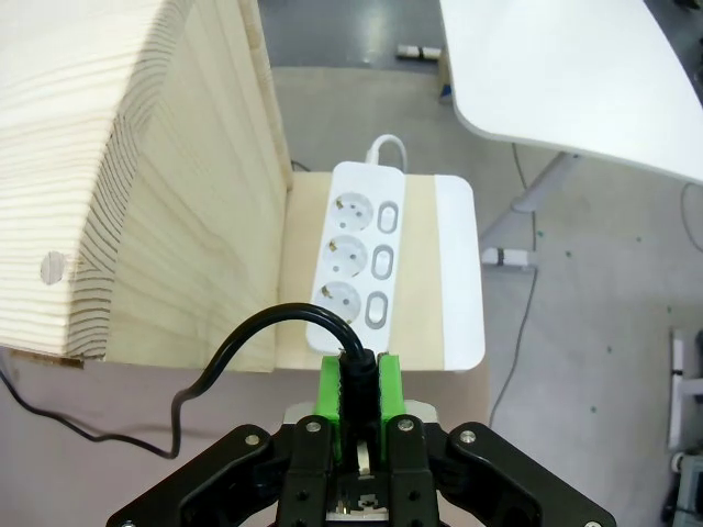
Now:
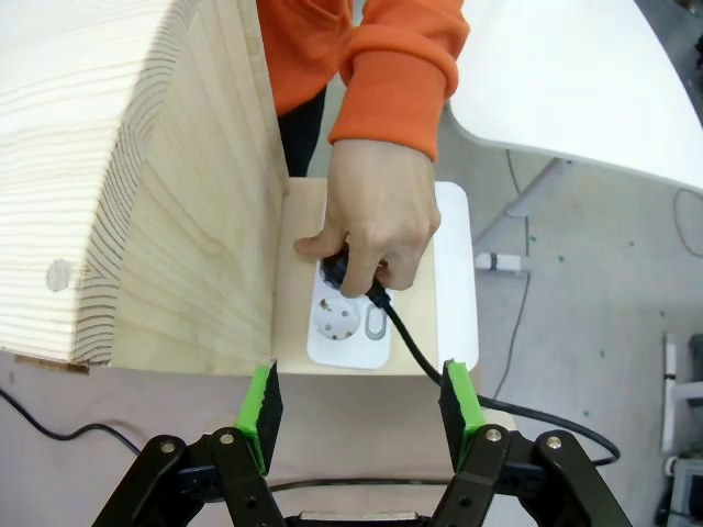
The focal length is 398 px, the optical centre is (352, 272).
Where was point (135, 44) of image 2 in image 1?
[131, 36]
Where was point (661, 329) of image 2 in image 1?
[668, 325]
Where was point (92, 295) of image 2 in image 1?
[86, 288]
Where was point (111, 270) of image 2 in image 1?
[106, 263]
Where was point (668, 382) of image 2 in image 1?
[675, 378]
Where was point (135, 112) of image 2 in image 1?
[131, 103]
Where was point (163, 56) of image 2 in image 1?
[159, 48]
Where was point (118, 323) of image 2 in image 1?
[114, 316]
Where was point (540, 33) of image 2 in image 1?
[546, 26]
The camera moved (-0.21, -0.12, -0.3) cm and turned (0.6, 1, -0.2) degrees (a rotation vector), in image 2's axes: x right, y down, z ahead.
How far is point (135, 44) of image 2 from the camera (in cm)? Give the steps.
Match in image 1: (131, 36)
Lens distortion: too large to triangulate
Depth ≈ 9.6 cm
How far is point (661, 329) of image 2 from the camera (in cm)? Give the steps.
Match in image 1: (668, 325)
Lens distortion: too large to triangulate
Depth ≈ 136.4 cm
